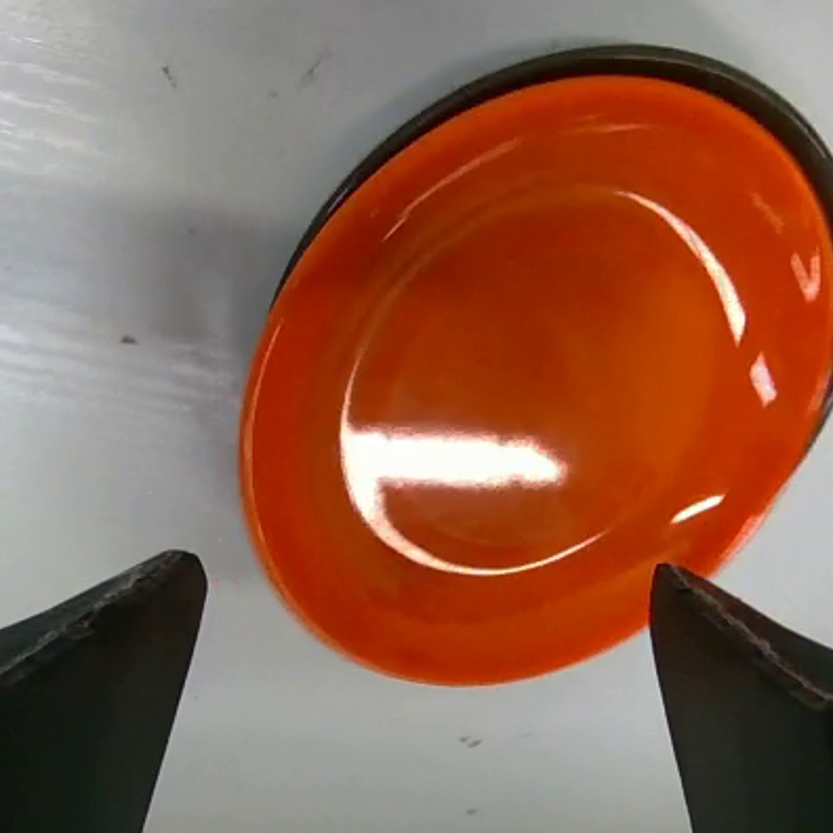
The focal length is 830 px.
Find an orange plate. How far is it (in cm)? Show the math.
Location: (550, 373)
Opposite edges: (299, 616), (776, 139)
Apparent span = sqrt((776 - 299)^2 + (616 - 139)^2) = 675 px
Physical span ≈ 15.2 cm
Distance = focal length * physical span / apparent span = 830 * 15.2 / 675 = 18.7 cm
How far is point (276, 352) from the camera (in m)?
0.17
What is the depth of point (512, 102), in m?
0.16
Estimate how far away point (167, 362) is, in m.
0.18
